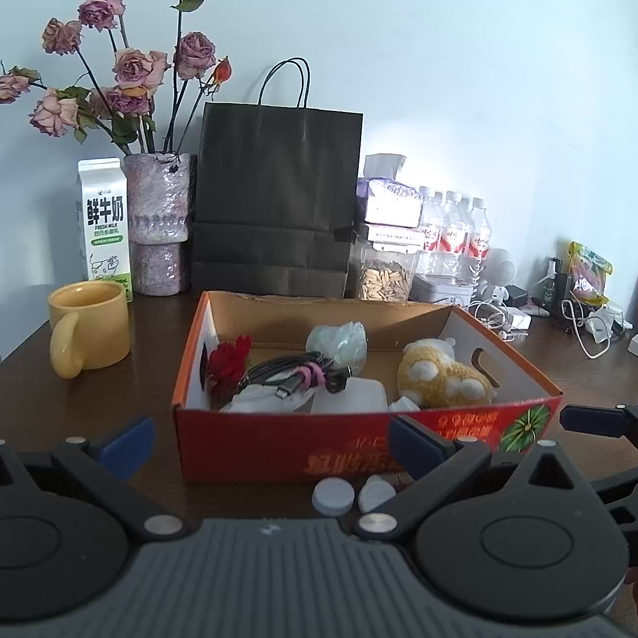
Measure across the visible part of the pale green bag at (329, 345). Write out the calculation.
True span ≈ 6.6 cm
Edges: (305, 344), (367, 348)
Span in pixels = √((367 - 305)² + (348 - 344)²) = 62 px
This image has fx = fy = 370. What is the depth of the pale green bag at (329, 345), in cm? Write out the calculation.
Depth = focal length · true span / span in pixels = 370 · 6.6 / 62 = 39.4 cm
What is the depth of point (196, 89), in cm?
55.1
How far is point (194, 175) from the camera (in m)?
0.56
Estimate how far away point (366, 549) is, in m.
0.05
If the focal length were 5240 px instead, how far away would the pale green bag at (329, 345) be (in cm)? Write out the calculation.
Depth = focal length · true span / span in pixels = 5240 · 6.6 / 62 = 557.8 cm
